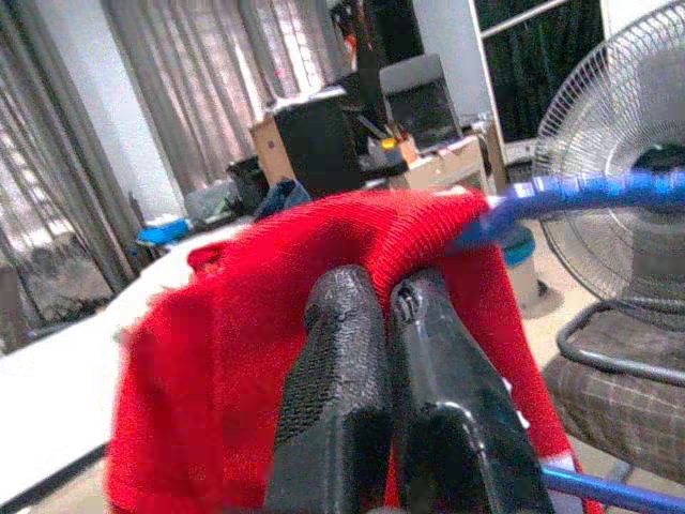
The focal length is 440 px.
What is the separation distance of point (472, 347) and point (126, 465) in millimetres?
131

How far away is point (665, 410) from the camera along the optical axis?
0.649m

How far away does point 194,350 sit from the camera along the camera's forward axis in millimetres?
130

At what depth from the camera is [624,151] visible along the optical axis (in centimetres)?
65.9

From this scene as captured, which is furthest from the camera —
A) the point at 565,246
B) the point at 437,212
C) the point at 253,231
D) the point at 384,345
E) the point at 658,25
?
the point at 565,246

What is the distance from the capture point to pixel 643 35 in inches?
24.20

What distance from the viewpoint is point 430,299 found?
2.91 inches

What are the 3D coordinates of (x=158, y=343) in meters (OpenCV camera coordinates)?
(-0.056, 0.026, 0.131)

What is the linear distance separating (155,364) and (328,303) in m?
0.084

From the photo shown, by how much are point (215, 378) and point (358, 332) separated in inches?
2.99

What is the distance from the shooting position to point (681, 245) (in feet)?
2.075

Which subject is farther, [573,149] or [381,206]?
[573,149]

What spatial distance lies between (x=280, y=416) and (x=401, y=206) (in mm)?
49

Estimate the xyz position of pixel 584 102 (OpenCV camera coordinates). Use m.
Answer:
(0.388, -0.249, 0.689)

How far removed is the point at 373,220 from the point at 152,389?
95mm

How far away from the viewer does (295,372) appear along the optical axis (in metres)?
0.066

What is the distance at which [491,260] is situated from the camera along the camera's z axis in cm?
10.5

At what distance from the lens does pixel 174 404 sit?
0.446ft

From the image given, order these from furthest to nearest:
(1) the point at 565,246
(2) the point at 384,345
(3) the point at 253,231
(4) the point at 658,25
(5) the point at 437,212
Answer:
1. (1) the point at 565,246
2. (4) the point at 658,25
3. (3) the point at 253,231
4. (5) the point at 437,212
5. (2) the point at 384,345

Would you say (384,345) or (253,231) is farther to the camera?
(253,231)

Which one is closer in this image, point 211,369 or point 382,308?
point 382,308

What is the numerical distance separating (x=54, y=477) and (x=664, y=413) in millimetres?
818

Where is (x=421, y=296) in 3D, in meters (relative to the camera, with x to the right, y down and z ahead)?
(0.013, 0.007, 0.075)
